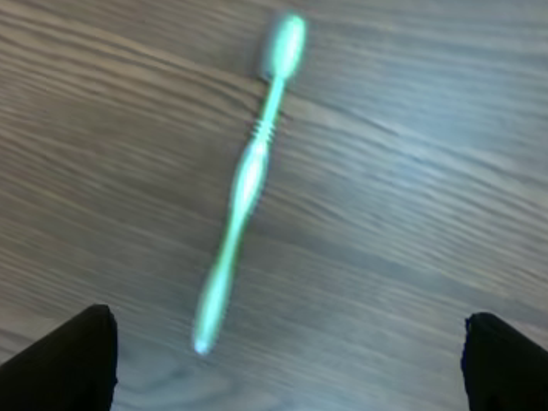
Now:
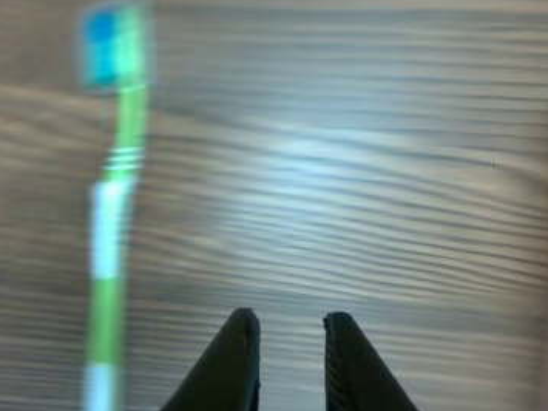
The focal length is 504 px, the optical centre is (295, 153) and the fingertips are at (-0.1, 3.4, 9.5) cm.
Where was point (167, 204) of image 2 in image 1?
[308, 174]
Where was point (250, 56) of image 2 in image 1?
[395, 72]
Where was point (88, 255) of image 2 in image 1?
[233, 195]
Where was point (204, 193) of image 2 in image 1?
[339, 172]
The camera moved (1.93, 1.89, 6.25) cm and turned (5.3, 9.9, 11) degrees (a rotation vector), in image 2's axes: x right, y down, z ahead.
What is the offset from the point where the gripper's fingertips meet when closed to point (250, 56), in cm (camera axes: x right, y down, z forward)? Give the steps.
Same point in image 1: (395, 72)
Lens distortion: small
Corrected for the turn = (395, 72) rotated by (-5.3, -9.9, -11) degrees = (294, 111)
Shift in y = 111 - 56 = 55 px
Pixels from centre = 111 - 153 = -42 px
Depth = (focal length * move down - pixels from centre * move ahead) / shift = (504 * 1.89 - (-42) * 6.25) / 55 = (952.56 - (-262.5)) / 55 = 1215.06 / 55 = 22.1 cm
Right of the camera = (x - centre x) * depth / focal length = (250 - 295) * 22.1 / 504 = -2.0 cm
Down from the camera = (y - centre y) * depth / focal length = (56 - 153) * 22.1 / 504 = -4.3 cm
Offset = (right, down, depth) - fingertips = (-2.0, -4.3, 22.1) - (-0.1, 3.4, 9.5) = (-1.9, -7.7, 12.6) cm
Between the fingers? no
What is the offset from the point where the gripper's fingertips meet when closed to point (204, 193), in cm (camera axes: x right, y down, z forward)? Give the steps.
Same point in image 1: (339, 172)
Lens distortion: small
Corrected for the turn = (339, 172) rotated by (-5.3, -9.9, -11) degrees = (260, 218)
Shift in x = 260 - 204 = 56 px
Pixels from centre = 260 - 295 = -35 px
Depth = (focal length * move right - pixels from centre * move ahead) / shift = (504 * 1.93 - (-35) * 6.25) / 56 = (972.72 - (-218.75)) / 56 = 1191.47 / 56 = 21.3 cm
Right of the camera = (x - centre x) * depth / focal length = (204 - 295) * 21.3 / 504 = -3.8 cm
Down from the camera = (y - centre y) * depth / focal length = (193 - 153) * 21.3 / 504 = 1.7 cm
Offset = (right, down, depth) - fingertips = (-3.8, 1.7, 21.3) - (-0.1, 3.4, 9.5) = (-3.7, -1.7, 11.8) cm
Between the fingers? no
